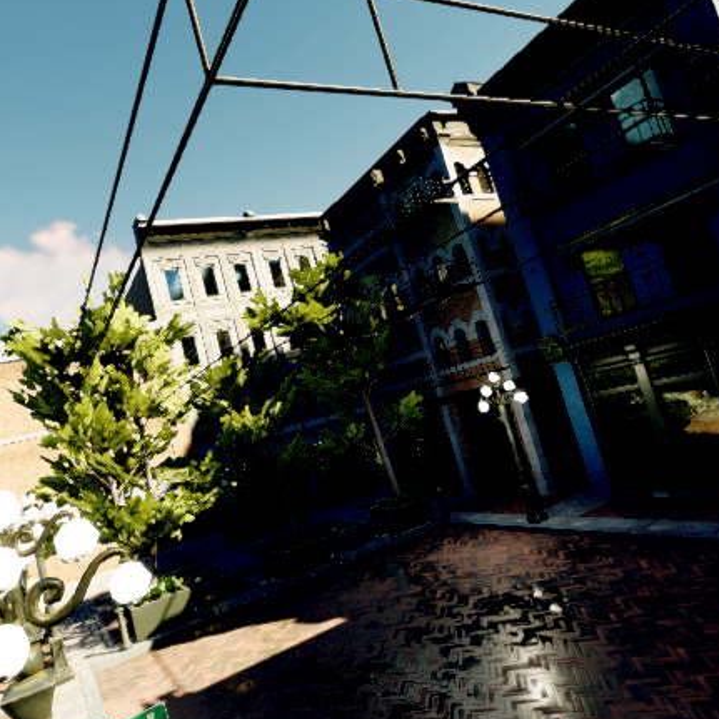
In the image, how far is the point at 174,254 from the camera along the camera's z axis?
22289mm

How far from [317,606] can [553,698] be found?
19.2 feet

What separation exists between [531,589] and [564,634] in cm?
185

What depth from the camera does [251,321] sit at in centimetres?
1571

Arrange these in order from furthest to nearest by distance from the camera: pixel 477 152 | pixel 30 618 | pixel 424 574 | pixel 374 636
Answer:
1. pixel 477 152
2. pixel 424 574
3. pixel 374 636
4. pixel 30 618

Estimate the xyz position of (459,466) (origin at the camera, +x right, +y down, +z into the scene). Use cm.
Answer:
(326, 362, 1872)

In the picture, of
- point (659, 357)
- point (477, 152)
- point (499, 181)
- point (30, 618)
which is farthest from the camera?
point (477, 152)

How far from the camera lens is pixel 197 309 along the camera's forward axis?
22301mm

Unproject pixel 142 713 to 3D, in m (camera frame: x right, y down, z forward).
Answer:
(-1.31, 2.13, 3.05)

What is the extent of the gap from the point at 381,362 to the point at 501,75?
7910mm

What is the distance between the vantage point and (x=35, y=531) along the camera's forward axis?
372 inches

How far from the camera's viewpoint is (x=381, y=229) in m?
19.4

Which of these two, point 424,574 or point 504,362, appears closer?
point 424,574

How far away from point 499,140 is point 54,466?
13.7m

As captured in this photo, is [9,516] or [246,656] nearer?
[9,516]

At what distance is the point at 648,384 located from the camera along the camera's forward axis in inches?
518

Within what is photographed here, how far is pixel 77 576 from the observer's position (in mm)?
16966

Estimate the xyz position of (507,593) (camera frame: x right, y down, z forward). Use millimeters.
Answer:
(2560, 4146, 9889)

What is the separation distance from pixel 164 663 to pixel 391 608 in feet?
14.9

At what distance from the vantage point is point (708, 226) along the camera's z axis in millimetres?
11932

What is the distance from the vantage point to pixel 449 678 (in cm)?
740

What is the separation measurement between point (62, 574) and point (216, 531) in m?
5.77
